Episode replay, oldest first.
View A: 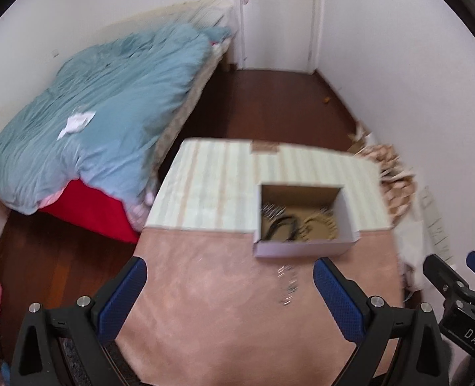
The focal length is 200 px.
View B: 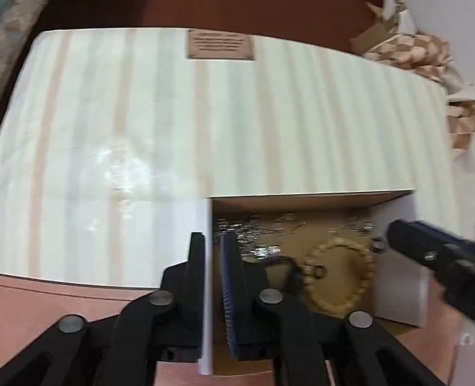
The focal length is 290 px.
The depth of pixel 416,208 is 8.4 inches.
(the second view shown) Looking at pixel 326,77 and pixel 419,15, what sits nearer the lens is pixel 326,77.
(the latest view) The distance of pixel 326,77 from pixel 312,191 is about 5.4 inches.
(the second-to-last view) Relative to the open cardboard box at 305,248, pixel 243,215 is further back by 3.8 inches.
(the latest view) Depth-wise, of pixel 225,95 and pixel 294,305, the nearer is pixel 294,305.
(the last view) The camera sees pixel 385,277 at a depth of 9.8 inches.
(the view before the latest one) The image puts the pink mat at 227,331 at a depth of 11.1 inches.
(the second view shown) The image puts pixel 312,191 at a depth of 10.9 inches.
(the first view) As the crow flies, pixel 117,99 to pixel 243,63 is 83.5 inches.
